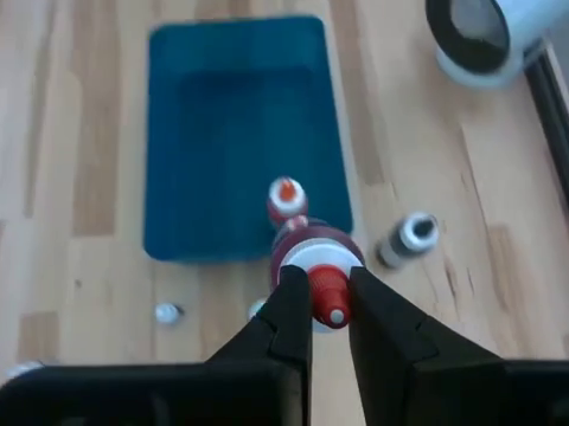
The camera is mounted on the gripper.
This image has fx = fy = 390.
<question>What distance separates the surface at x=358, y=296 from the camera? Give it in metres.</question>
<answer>0.085 metres</answer>
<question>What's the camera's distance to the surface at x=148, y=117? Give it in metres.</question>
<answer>0.373 metres</answer>
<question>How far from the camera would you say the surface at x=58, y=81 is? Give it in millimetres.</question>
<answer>464 millimetres</answer>
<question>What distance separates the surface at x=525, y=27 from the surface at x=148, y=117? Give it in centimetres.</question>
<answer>35.5 centimetres</answer>
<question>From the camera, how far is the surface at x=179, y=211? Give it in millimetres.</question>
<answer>412 millimetres</answer>
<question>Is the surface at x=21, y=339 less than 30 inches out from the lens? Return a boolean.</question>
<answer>true</answer>
